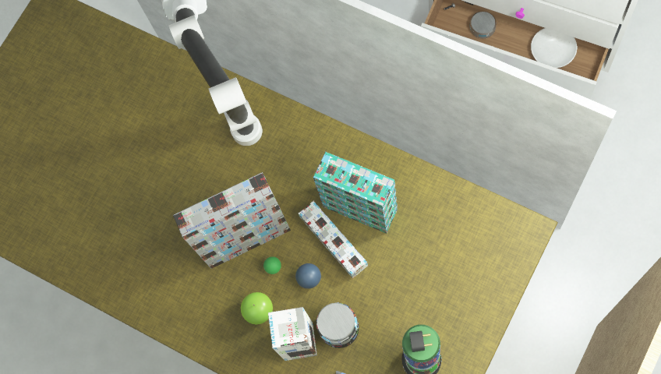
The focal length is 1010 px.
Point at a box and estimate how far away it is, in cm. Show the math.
Location: (232, 221)
Edges: (189, 243), (276, 201)
Apparent size = √((276 - 189)² + (243 - 201)²) = 97 px
Real size ≈ 19.9 cm
Distance = focal length · real size / apparent size = 1010 · 19.9 / 97 = 207.2 cm
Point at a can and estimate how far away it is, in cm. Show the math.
Location: (425, 355)
Edges: (402, 346), (440, 346)
Apparent size = 440 - 402 = 38 px
Real size ≈ 7.2 cm
Distance = focal length · real size / apparent size = 1010 · 7.2 / 38 = 191.4 cm
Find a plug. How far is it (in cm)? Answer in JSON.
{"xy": [418, 341], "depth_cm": 194.6}
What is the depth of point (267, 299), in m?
2.234
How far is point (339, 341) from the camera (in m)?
2.163
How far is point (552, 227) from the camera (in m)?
2.274
